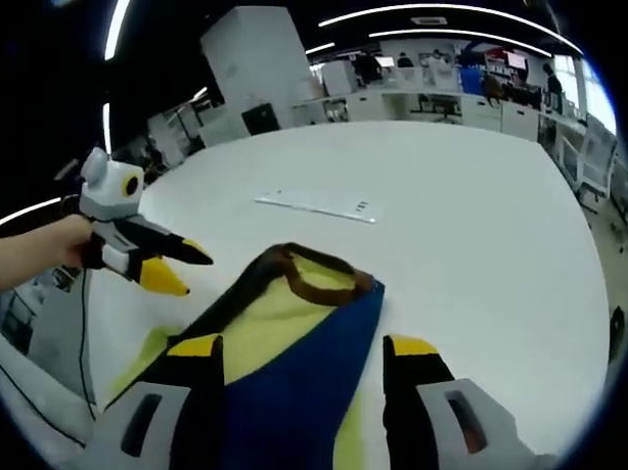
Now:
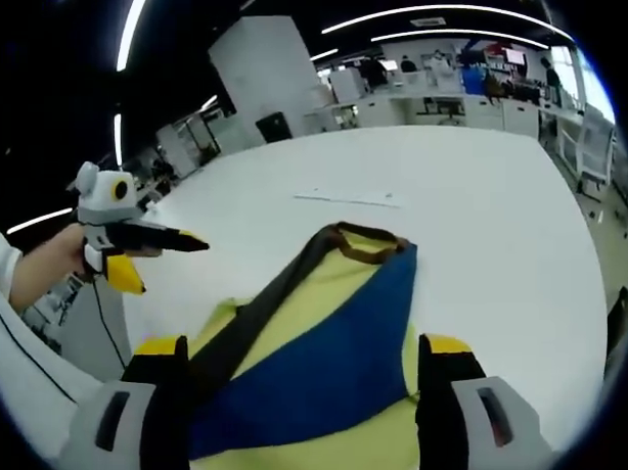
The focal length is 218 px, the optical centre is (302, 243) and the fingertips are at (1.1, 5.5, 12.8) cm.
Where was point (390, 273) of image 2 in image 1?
[345, 320]
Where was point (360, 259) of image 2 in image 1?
[308, 297]
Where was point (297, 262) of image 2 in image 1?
[233, 290]
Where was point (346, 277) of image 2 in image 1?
[291, 316]
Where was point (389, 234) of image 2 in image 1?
[347, 265]
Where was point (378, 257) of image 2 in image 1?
[332, 298]
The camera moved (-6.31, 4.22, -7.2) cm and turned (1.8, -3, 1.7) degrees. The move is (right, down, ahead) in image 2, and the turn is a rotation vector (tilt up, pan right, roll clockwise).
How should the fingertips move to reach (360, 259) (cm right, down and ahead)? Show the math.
In image 1: (308, 297)
Lens distortion: small
Corrected for the turn = (308, 297) rotated by (-1.8, 3, -1.7) degrees = (321, 304)
Shift in y = 304 - 259 = 45 px
Pixels from centre = 304 - 243 = 61 px
Depth = (focal length * move down - pixels from centre * move ahead) / shift = (218 * 4.22 - 61 * (-7.2)) / 45 = (919.96 - (-439.2)) / 45 = 1359.16 / 45 = 30.2 cm
Right of the camera ~ 8.3 cm
Down from the camera ~ 2.2 cm
Offset = (right, down, depth) - fingertips = (8.3, 2.2, 30.2) - (1.1, 5.5, 12.8) = (7.2, -3.3, 17.4) cm
Between the fingers? no
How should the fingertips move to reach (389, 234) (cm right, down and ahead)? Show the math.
In image 1: (347, 265)
Lens distortion: small
Corrected for the turn = (347, 265) rotated by (-1.8, 3, -1.7) degrees = (360, 271)
Shift in y = 271 - 234 = 37 px
Pixels from centre = 271 - 243 = 28 px
Depth = (focal length * move down - pixels from centre * move ahead) / shift = (218 * 4.22 - 28 * (-7.2)) / 37 = (919.96 - (-201.6)) / 37 = 1121.56 / 37 = 30.3 cm
Right of the camera ~ 12.8 cm
Down from the camera ~ -1.4 cm
Offset = (right, down, depth) - fingertips = (12.8, -1.4, 30.3) - (1.1, 5.5, 12.8) = (11.7, -6.9, 17.5) cm
Between the fingers? no
